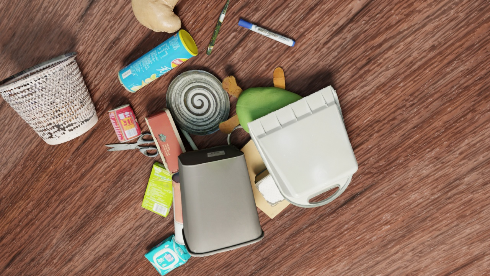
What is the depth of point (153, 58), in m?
0.874
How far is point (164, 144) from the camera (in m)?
0.917
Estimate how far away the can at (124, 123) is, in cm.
98.7
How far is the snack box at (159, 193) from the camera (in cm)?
105.8
